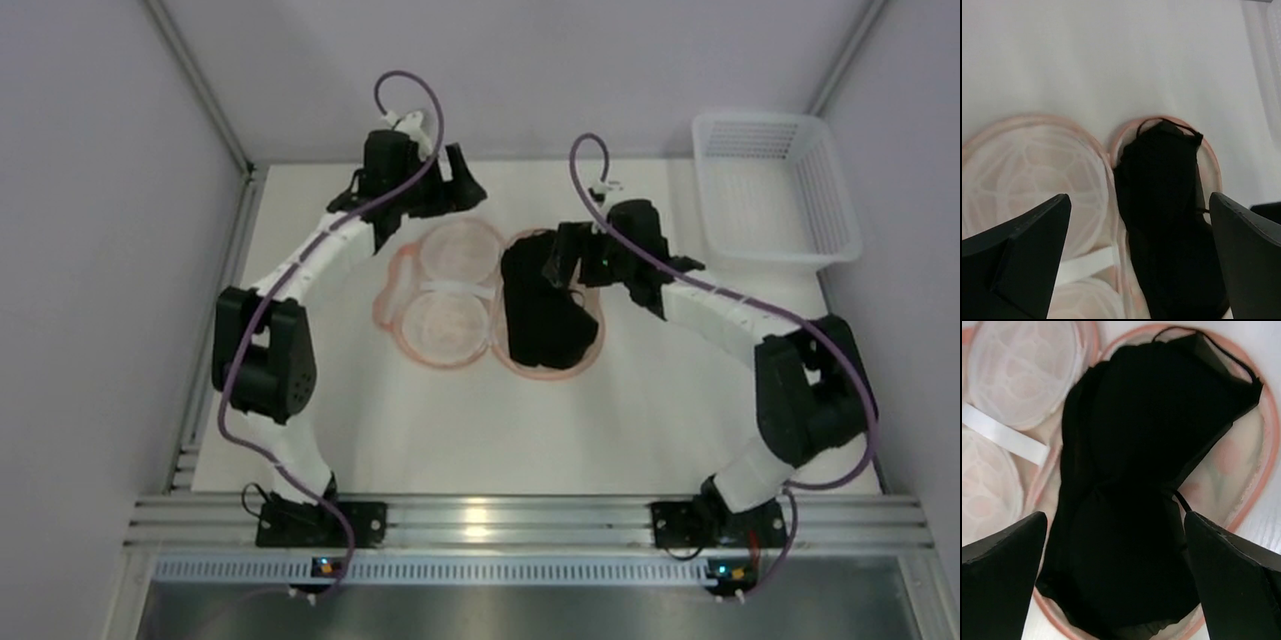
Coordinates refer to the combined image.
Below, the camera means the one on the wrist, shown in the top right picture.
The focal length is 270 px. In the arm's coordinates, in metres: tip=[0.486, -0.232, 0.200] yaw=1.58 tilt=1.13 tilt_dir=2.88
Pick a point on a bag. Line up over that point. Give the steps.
Bag: pixel (1016, 172)
Where the gripper would land: (1065, 208)
Error right in the picture ≈ -0.055 m
Error up in the picture ≈ 0.036 m
Picture right, in the arm's axes = (cos(yaw), sin(yaw)) = (cos(1.58), sin(1.58)) = (-0.009, 1.000)
Picture up, in the arm's axes = (-sin(yaw), cos(yaw)) = (-1.000, -0.009)
Move = error right × picture right + error up × picture up = -0.055 × (-0.009, 1.000) + 0.036 × (-1.000, -0.009) = (-0.036, -0.055) m
Target = tip + move = (0.486, -0.232) + (-0.036, -0.055) = (0.450, -0.287) m
Distance to move = √((-0.036)² + (-0.055)²) = 0.066 m
Lined up already (within 0.02 m)? 0.066 ≥ 0.02, so no
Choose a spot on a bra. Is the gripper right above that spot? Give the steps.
Bra: pixel (1165, 200)
Where the gripper would land: (1065, 208)
Error right in the picture ≈ 0.124 m
Error up in the picture ≈ 0.011 m
Picture right, in the arm's axes = (cos(yaw), sin(yaw)) = (cos(1.58), sin(1.58)) = (-0.009, 1.000)
Picture up, in the arm's axes = (-sin(yaw), cos(yaw)) = (-1.000, -0.009)
Move = error right × picture right + error up × picture up = 0.124 × (-0.009, 1.000) + 0.011 × (-1.000, -0.009) = (-0.012, 0.124) m
Target = tip + move = (0.486, -0.232) + (-0.012, 0.124) = (0.474, -0.108) m
Distance to move = √((-0.012)² + 0.124²) = 0.125 m
Lined up (within 0.02 m)? 0.125 ≥ 0.02, so no
